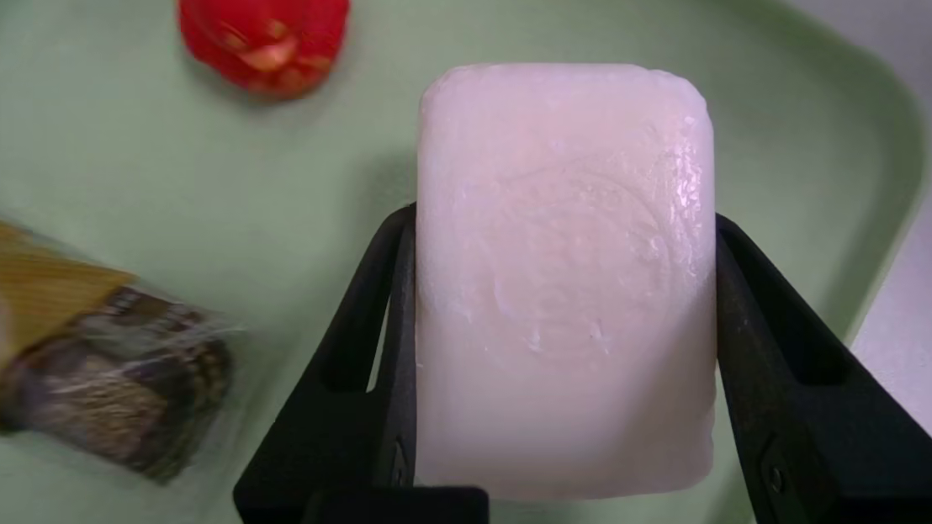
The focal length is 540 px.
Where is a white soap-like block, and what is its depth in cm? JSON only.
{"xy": [563, 274], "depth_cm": 11.0}
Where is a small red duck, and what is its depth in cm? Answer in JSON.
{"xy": [264, 15], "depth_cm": 12.7}
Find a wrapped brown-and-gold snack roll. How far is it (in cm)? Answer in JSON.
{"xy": [114, 393], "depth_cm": 12.0}
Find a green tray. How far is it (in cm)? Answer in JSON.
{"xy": [778, 106], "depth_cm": 17.0}
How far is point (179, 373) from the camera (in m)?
0.125
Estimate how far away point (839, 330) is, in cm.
16.1
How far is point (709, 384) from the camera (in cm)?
11.2
